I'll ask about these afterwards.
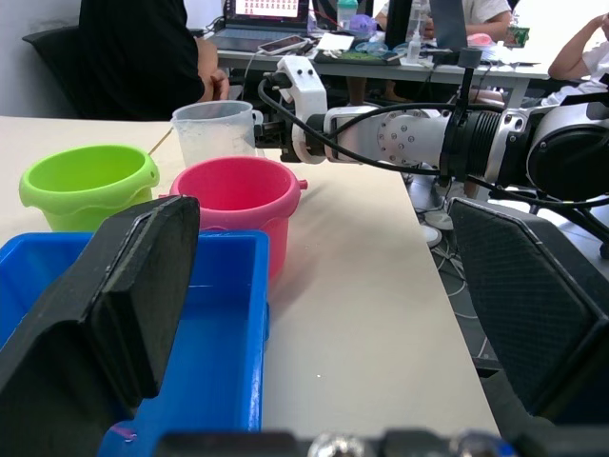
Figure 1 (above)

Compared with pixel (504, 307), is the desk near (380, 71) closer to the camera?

no

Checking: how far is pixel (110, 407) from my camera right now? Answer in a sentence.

Looking through the camera, pixel (110, 407) is about 6.3 cm away.

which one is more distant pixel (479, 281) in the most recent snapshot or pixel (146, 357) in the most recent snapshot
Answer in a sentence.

Between pixel (479, 281) in the most recent snapshot and pixel (146, 357) in the most recent snapshot, the more distant from the lens is pixel (479, 281) in the most recent snapshot.

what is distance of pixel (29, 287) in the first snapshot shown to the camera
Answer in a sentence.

Looking through the camera, pixel (29, 287) in the first snapshot shown is about 26.7 cm away.

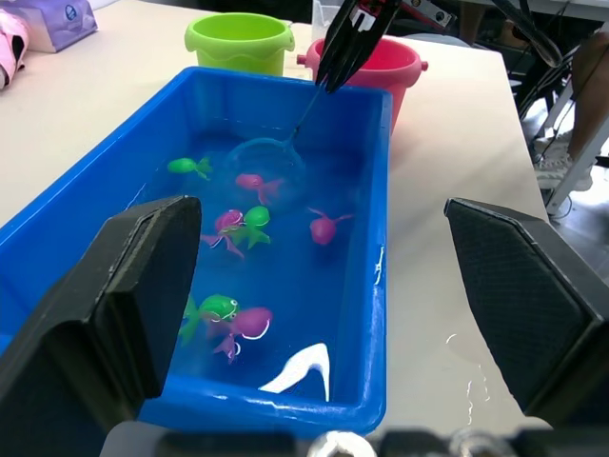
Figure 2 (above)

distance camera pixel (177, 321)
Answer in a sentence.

In this image, the depth of pixel (177, 321) is roughly 7.9 cm.

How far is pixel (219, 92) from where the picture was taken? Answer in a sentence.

Measured from the camera, pixel (219, 92) is 33.8 cm away.

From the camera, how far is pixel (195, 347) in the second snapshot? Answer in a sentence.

The camera is separated from pixel (195, 347) in the second snapshot by 19.4 cm.

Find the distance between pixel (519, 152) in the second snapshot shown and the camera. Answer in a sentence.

The depth of pixel (519, 152) in the second snapshot shown is 41.1 cm.

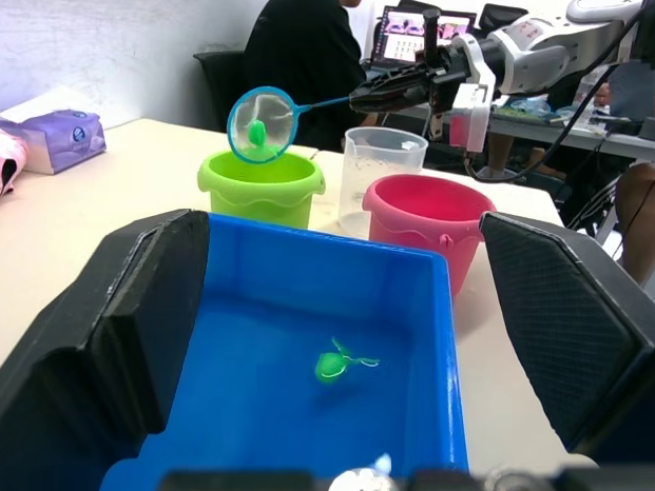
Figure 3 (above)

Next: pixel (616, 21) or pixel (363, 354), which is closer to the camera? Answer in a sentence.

Checking pixel (616, 21) against pixel (363, 354), the one with less depth is pixel (363, 354).

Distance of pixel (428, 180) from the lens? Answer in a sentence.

The camera sees pixel (428, 180) at a depth of 34.2 cm.

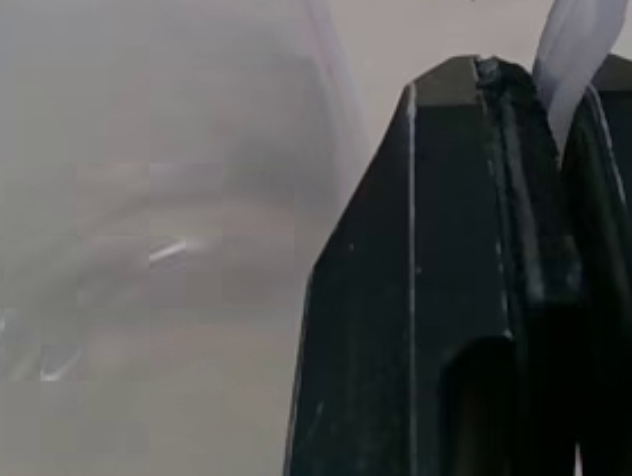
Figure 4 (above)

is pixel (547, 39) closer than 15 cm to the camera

yes

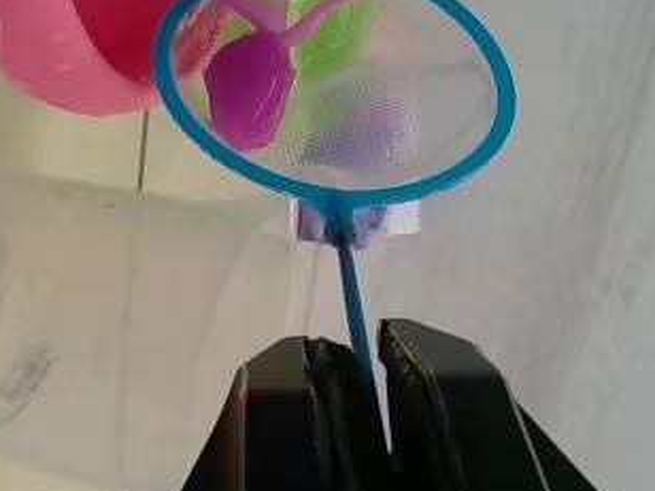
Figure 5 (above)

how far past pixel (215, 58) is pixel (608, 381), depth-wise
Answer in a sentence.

In this image, pixel (608, 381) is behind pixel (215, 58) by roughly 49.0 cm.

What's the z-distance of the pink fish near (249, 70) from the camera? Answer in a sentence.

Seen from the camera, the pink fish near (249, 70) lies at a depth of 17.0 cm.

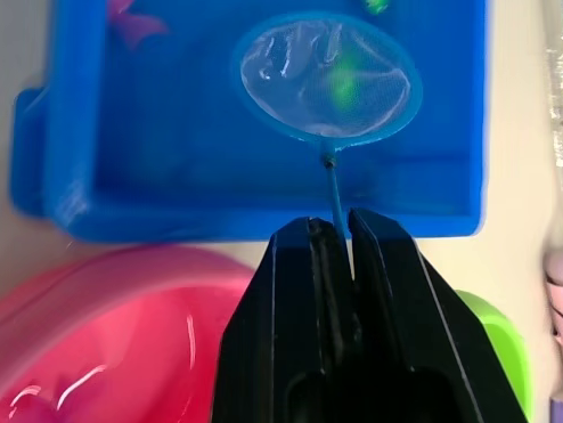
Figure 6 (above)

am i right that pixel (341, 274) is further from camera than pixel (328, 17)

no

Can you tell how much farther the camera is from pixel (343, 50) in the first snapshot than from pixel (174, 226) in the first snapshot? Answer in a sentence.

Pixel (343, 50) in the first snapshot sits deeper in the scene than pixel (174, 226) in the first snapshot, by 100.1 cm.

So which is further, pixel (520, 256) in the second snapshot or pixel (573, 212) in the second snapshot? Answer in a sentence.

Between pixel (573, 212) in the second snapshot and pixel (520, 256) in the second snapshot, the one that lies farther from the camera is pixel (573, 212) in the second snapshot.

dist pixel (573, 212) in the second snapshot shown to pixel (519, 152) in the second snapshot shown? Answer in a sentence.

The distance separating pixel (573, 212) in the second snapshot shown and pixel (519, 152) in the second snapshot shown is roughly 128.3 cm.

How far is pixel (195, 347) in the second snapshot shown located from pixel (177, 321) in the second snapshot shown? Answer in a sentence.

The distance of pixel (195, 347) in the second snapshot shown from pixel (177, 321) in the second snapshot shown is about 12.6 cm.

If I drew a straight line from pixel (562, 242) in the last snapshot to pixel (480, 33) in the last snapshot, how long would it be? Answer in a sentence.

The 3D distance between pixel (562, 242) in the last snapshot and pixel (480, 33) in the last snapshot comes to 31.3 cm.

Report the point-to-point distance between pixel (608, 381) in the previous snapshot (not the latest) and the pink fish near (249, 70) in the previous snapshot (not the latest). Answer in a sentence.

The real-world distance between pixel (608, 381) in the previous snapshot (not the latest) and the pink fish near (249, 70) in the previous snapshot (not the latest) is approximately 56.2 cm.

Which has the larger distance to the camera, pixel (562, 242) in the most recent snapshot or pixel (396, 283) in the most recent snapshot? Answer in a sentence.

Of pixel (562, 242) in the most recent snapshot and pixel (396, 283) in the most recent snapshot, the more distant from the viewpoint is pixel (562, 242) in the most recent snapshot.

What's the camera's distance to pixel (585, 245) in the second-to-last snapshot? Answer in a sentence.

The z-distance from the camera to pixel (585, 245) in the second-to-last snapshot is 65.6 cm.

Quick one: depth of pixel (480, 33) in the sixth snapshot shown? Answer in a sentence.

Pixel (480, 33) in the sixth snapshot shown sits 21.8 cm from the camera.

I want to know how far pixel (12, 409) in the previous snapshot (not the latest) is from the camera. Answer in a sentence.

Pixel (12, 409) in the previous snapshot (not the latest) has a depth from the camera of 20.4 cm.

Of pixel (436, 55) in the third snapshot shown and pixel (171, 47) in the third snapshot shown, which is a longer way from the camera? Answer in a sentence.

Depth comparison of pixel (436, 55) in the third snapshot shown and pixel (171, 47) in the third snapshot shown: the farther is pixel (171, 47) in the third snapshot shown.

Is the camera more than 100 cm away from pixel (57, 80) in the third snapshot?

no

